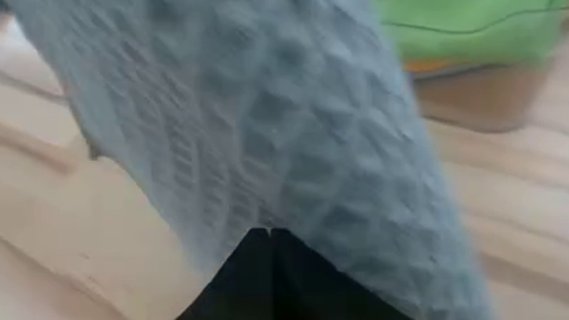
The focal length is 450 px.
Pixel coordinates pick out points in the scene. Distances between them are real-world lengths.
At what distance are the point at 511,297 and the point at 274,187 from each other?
22.6 centimetres

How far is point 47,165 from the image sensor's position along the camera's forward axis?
0.38 m

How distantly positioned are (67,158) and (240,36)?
1.153ft

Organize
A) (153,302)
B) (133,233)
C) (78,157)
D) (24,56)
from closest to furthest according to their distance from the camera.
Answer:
1. (153,302)
2. (133,233)
3. (78,157)
4. (24,56)

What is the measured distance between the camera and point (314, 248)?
10.0 centimetres

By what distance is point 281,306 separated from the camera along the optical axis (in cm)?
8.6

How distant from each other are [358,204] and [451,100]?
11.85 inches

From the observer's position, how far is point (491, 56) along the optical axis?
0.30 meters

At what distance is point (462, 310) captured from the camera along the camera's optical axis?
0.11 m

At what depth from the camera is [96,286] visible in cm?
30.0

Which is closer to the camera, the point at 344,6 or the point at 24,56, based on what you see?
the point at 344,6

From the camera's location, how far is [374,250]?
98 mm

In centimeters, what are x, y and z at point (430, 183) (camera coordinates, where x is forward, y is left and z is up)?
(10.3, -3.2, -0.5)

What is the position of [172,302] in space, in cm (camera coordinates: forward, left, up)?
(28.7, 7.3, -9.4)

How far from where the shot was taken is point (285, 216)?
10.1 centimetres

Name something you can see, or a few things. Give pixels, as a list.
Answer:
- clear bin (514,89)

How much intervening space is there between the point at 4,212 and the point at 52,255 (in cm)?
7.4
